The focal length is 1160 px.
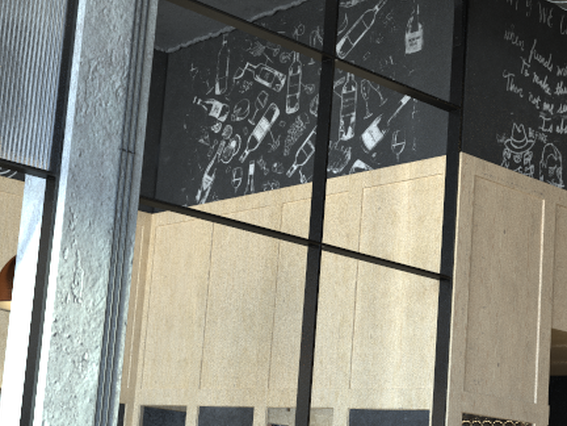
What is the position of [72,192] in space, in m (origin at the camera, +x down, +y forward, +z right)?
(-0.05, 2.90, -0.53)

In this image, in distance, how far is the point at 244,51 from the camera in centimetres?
509

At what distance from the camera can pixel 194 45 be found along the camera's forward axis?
5.37 meters

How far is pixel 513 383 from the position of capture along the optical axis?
13.5ft

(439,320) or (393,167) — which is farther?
(393,167)

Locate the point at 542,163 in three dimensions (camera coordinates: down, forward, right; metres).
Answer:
(-0.18, 4.38, 0.95)

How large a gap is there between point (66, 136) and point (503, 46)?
6.38 feet

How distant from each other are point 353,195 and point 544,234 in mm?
701

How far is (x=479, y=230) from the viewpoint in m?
4.07

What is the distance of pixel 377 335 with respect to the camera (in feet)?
13.6

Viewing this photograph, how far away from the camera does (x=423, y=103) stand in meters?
4.25

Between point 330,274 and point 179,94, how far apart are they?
1.43m

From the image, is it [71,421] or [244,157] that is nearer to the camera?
[71,421]

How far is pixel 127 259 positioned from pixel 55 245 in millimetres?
211

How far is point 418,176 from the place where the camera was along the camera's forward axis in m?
4.16

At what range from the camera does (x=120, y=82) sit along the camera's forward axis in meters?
3.04

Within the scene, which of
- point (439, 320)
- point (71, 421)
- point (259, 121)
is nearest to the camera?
point (71, 421)

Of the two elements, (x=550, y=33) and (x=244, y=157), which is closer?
(x=550, y=33)

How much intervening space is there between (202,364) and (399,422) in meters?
1.12

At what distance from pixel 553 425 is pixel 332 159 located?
9.93 ft

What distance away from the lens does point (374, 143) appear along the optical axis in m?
4.38

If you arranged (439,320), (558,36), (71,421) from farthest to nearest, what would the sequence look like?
(558,36) → (439,320) → (71,421)

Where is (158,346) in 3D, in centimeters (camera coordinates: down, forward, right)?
(59, 508, -56)
